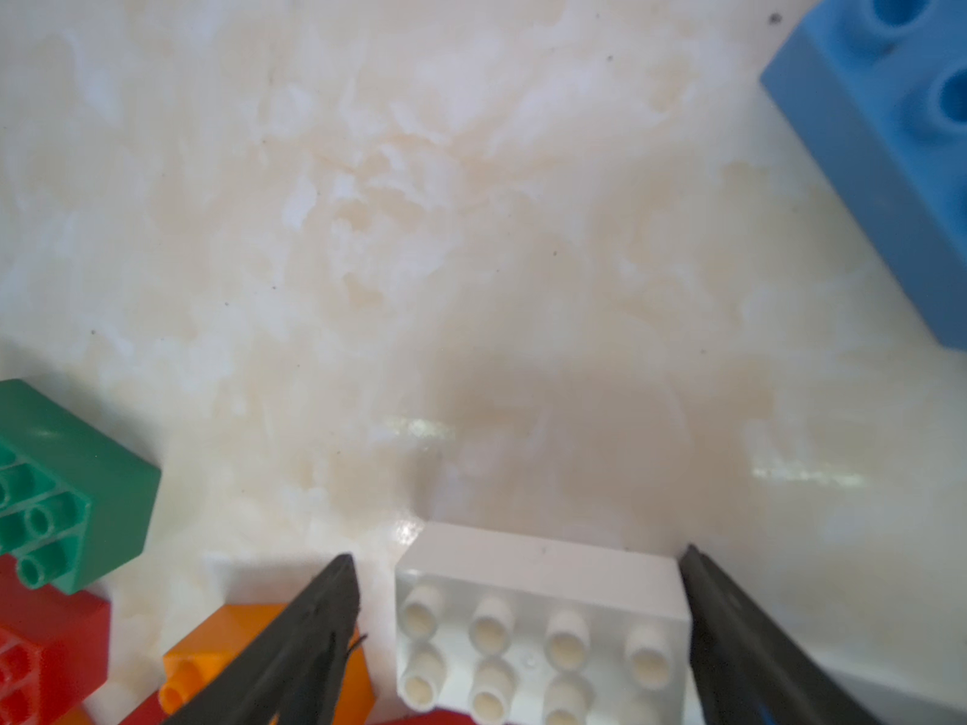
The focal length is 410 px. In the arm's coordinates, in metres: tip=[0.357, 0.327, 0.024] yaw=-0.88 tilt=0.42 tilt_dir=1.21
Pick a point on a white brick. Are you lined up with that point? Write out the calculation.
White brick: pixel (538, 633)
Spot straight below the gripper: (523, 587)
Error right in the picture ~ 0.005 m
Error up in the picture ~ -0.003 m
Picture right, in the arm's axes = (cos(yaw), sin(yaw)) = (cos(-0.88), sin(-0.88)) = (0.637, -0.771)
Picture up, in the arm's axes = (-sin(yaw), cos(yaw)) = (0.771, 0.637)
Move = error right * picture right + error up * picture up = 0.005 * (0.637, -0.771) + (-0.003) * (0.771, 0.637) = (0.001, -0.006) m
Target = tip + move = (0.357, 0.327) + (0.001, -0.006) = (0.358, 0.321) m
Distance to move = sqrt(0.001**2 + (-0.006)**2) = 0.006 m
Lined up (within 0.02 m)? 0.006 < 0.02, so yes
